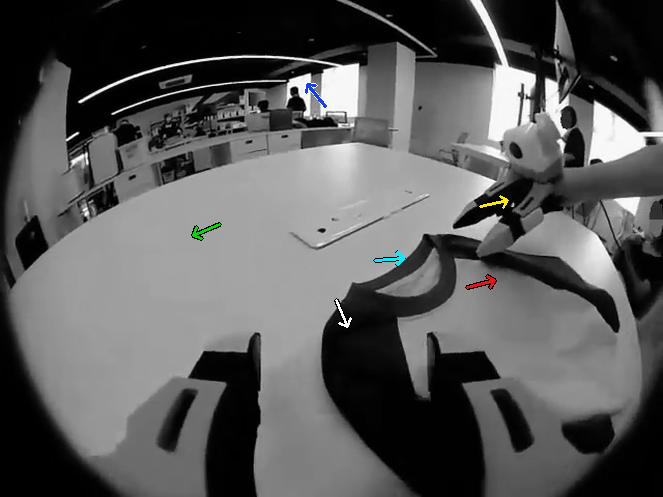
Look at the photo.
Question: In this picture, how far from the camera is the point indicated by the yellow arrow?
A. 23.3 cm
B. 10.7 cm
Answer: A

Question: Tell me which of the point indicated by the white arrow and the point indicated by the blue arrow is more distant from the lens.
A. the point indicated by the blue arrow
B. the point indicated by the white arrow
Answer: A

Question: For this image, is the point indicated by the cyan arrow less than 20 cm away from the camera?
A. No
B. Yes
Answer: A

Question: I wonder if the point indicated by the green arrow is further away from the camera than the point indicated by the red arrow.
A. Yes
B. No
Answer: A

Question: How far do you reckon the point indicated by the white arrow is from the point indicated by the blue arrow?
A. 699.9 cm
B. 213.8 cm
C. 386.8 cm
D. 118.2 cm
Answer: A

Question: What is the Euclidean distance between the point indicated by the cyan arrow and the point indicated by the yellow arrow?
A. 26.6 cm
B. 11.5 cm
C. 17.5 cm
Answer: C

